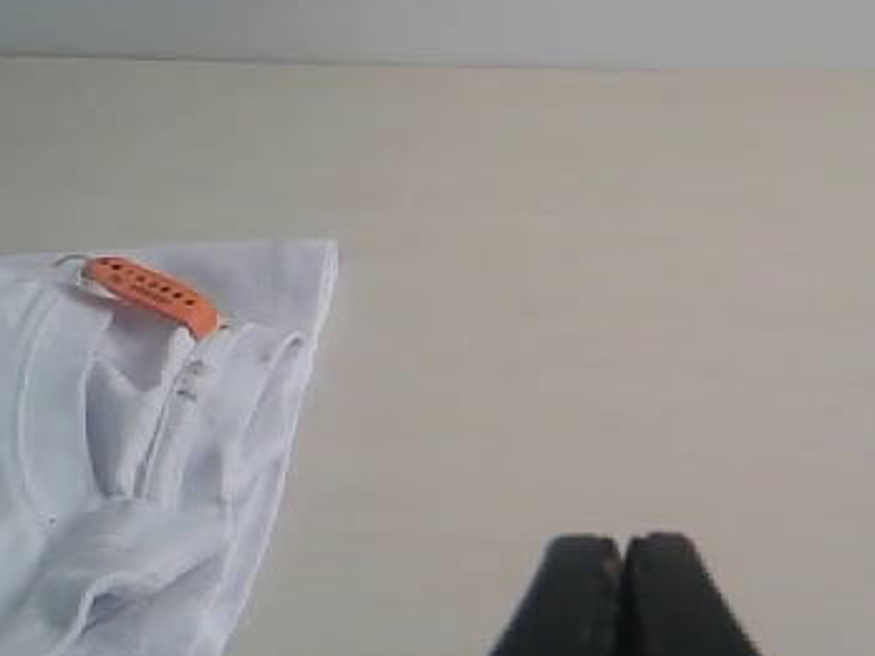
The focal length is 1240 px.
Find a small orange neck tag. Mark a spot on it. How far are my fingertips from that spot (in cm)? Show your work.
Where the fingertips would meet: pixel (632, 630), depth ≈ 12.0 cm
Small orange neck tag: pixel (142, 286), depth ≈ 42.8 cm
Ahead = object depth - fingertip depth = 42.8 - 12.0 = 30.8 cm
Right of the fingertips ≈ -16.4 cm
Down from the fingertips ≈ -3.2 cm
Distance = √(ahead² + right² + down²) = √(30.8² + (-16.4)² + (-3.2)²) = 35.0 cm
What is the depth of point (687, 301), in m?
0.485
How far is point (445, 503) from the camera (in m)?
0.392
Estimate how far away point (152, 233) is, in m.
0.527
